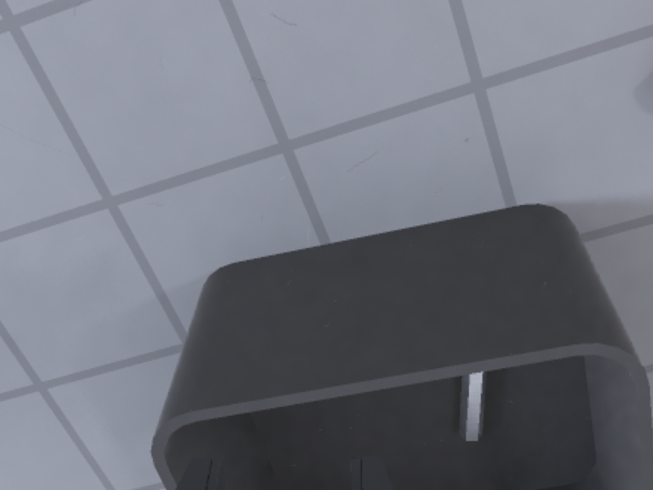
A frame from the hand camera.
**Question:** What's the depth of the bin seen at [411, 322] in this frame?
**Answer:** Its depth is about 196 mm.

**Question:** Distance from camera to the spot at pixel [569, 18]: does it exceed 450 mm? Return a boolean.
**Answer:** False

**Question:** Is the spot at pixel [367, 287] more distant from the camera than 500 mm? Return a boolean.
**Answer:** False

**Question:** Estimate the distance that separates the bin seen at [411, 322] and the spot at pixel [388, 303].
**Answer:** I'd say 12 mm.

**Question:** What distance separates the spot at pixel [204, 447] from the camera?
**Answer:** 225 mm or so.

**Question:** What's the distance to the spot at pixel [466, 58] from the camera position?
**Answer:** The depth is 210 mm.

**Question:** What's the length of the vector from the spot at pixel [204, 447] to the spot at pixel [209, 346]?
**Answer:** I get 34 mm.

